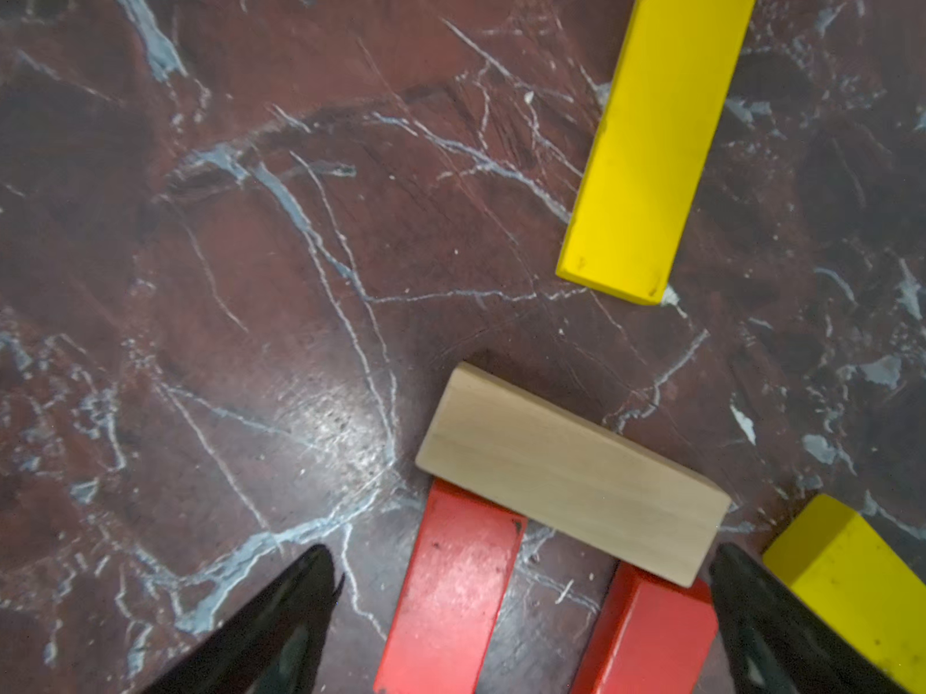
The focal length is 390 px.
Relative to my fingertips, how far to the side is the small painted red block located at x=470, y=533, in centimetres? 1.6 cm left
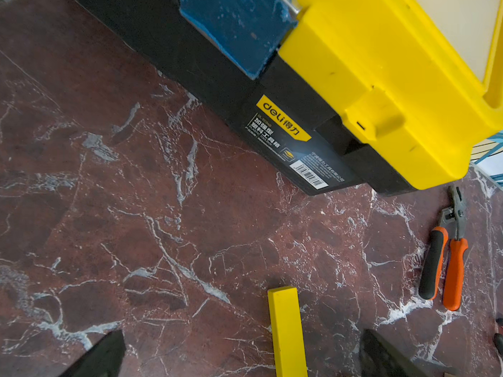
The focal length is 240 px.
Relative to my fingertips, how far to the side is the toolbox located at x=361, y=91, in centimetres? 7.0 cm right
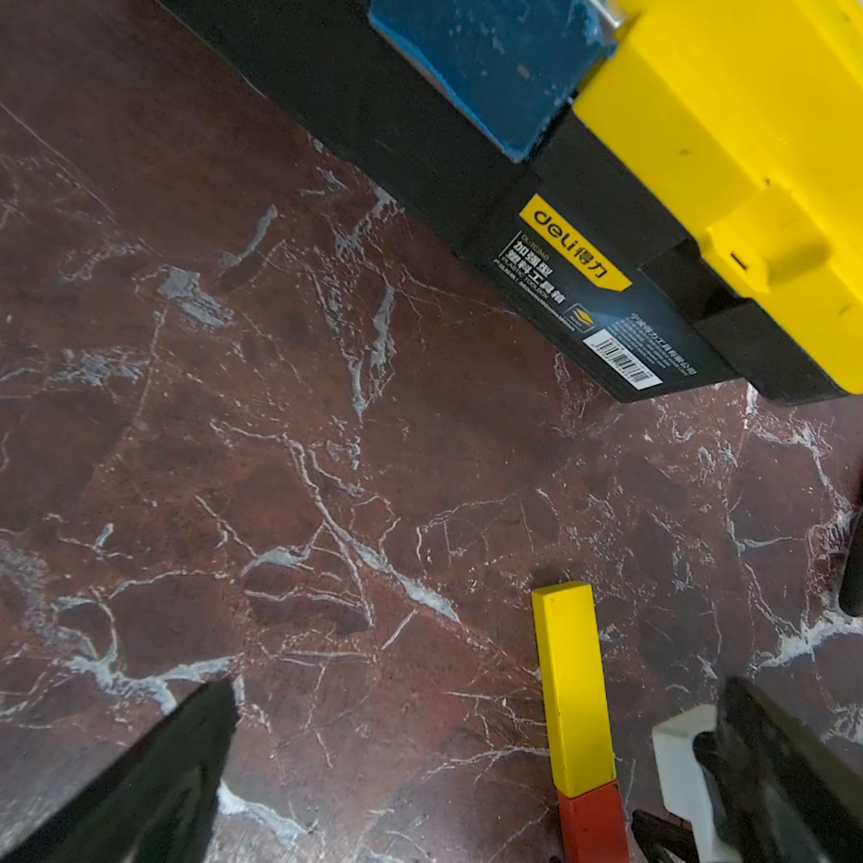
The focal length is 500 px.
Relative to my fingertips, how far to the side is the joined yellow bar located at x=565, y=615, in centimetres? 4.7 cm right
